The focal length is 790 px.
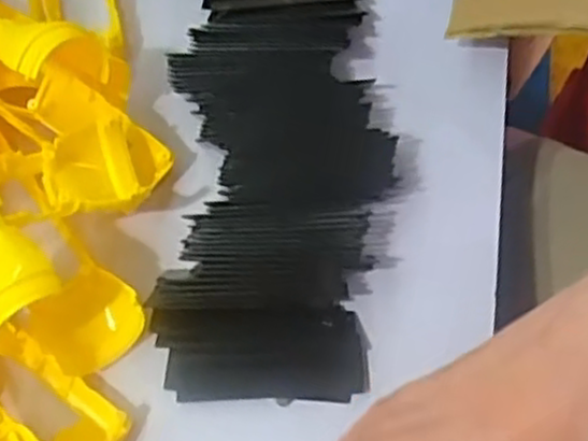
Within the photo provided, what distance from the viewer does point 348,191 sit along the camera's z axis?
40.5 centimetres

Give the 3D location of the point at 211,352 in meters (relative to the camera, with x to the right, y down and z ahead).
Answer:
(-0.041, 0.065, 0.390)

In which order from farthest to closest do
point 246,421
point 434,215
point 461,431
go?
point 434,215 > point 246,421 > point 461,431

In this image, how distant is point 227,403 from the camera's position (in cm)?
38.9

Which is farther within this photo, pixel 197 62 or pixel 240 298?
pixel 197 62

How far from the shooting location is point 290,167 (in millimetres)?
408

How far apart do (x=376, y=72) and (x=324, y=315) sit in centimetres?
16.0

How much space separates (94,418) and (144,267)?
0.272ft

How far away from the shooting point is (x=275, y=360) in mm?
390

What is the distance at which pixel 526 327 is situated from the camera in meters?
0.277

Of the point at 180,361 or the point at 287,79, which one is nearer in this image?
the point at 180,361

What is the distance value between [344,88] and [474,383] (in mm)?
213

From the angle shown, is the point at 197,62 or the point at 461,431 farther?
the point at 197,62

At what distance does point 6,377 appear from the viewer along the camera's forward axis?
40.9cm

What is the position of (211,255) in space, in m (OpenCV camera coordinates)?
(-0.042, 0.018, 0.396)

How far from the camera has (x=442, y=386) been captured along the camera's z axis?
0.273 m

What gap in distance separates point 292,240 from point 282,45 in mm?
118

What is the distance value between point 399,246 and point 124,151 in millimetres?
154

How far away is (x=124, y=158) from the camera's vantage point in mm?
414

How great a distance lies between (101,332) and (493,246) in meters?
0.207

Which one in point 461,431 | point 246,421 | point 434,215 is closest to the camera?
point 461,431

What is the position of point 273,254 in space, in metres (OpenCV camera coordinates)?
(-0.010, 0.017, 0.395)

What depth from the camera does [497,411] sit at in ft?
0.815
